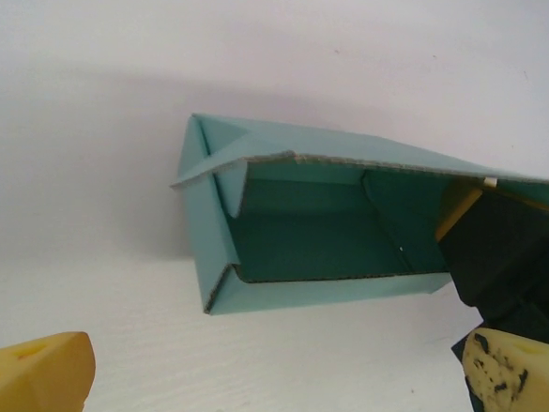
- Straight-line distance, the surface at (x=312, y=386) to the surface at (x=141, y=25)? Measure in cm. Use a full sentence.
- Measured in 3D, the distance from the surface at (x=312, y=386) to the surface at (x=141, y=25) is 26.6 centimetres.
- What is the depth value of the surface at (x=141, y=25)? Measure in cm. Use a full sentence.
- The surface at (x=141, y=25) lies at roughly 25.1 centimetres from the camera.
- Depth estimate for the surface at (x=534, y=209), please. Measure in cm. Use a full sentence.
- Measured from the camera, the surface at (x=534, y=209) is 16.8 centimetres away.
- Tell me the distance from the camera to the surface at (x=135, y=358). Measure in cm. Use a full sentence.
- The estimated depth of the surface at (x=135, y=358) from the camera is 19.6 centimetres.
